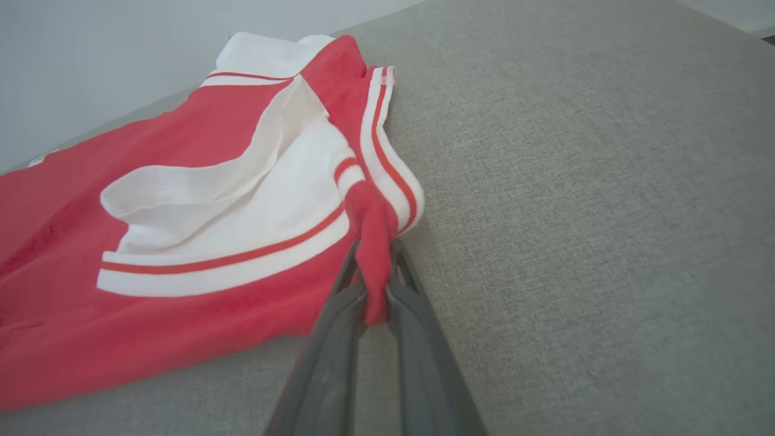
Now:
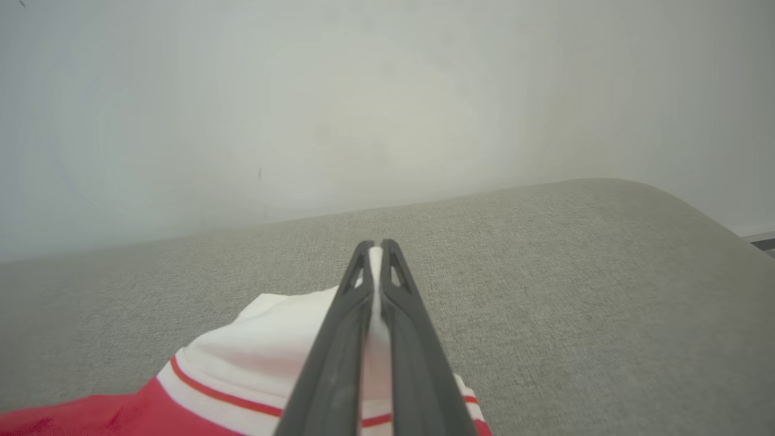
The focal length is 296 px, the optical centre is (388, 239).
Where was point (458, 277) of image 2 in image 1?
[380, 39]
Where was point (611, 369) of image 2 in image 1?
[475, 53]
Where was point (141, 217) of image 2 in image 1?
[129, 98]
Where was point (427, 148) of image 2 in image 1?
out of view
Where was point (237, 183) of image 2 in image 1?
[203, 44]
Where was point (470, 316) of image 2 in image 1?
[383, 53]
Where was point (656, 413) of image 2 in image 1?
[497, 64]
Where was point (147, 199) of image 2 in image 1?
[130, 77]
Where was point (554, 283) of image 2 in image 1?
[452, 26]
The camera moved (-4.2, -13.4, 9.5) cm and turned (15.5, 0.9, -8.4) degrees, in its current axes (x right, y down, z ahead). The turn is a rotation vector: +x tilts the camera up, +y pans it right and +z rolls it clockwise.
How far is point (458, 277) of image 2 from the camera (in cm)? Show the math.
Match in image 1: (380, 39)
Lens distortion: small
Without the rotation = (380, 39) rotated by (-15.5, -0.9, 8.4) degrees = (397, 140)
Parallax in y = 140 − 277 = -137 px
Pixels from centre = 140 − 239 = -99 px
Depth = (focal length × move down − pixels from centre × move ahead) / parallax = (296 × (-13.4) − (-99) × 9.5) / (-137) = (-3966.4 − (-940.5)) / (-137) = -3025.9 / (-137) = 22.1 cm
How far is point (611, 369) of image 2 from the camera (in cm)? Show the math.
Match in image 1: (475, 53)
Lens distortion: small
Without the rotation = (475, 53) rotated by (-15.5, -0.9, 8.4) degrees = (478, 163)
Parallax in y = 163 − 369 = -206 px
Pixels from centre = 163 − 239 = -76 px
Depth = (focal length × move down − pixels from centre × move ahead) / parallax = (296 × (-13.4) − (-76) × 9.5) / (-206) = (-3966.4 − (-722)) / (-206) = -3244.4 / (-206) = 15.7 cm
